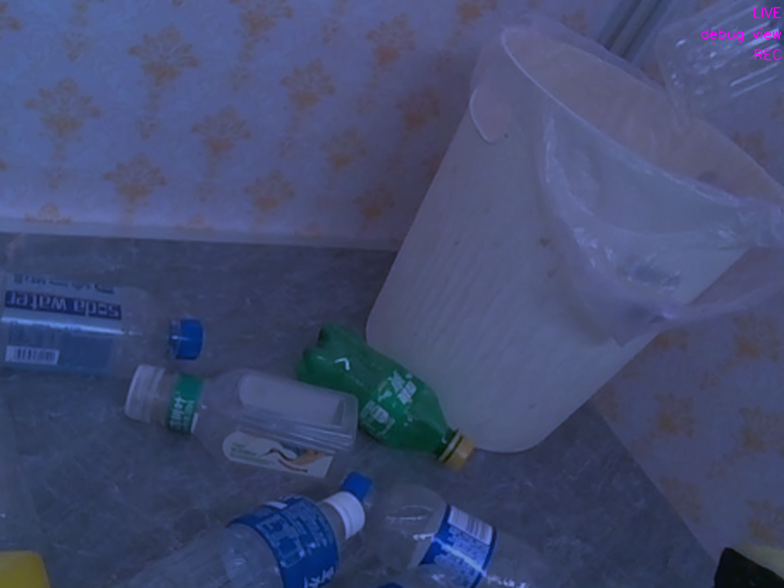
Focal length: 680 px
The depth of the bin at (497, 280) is 20.3 in.
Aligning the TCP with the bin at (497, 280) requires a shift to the right.
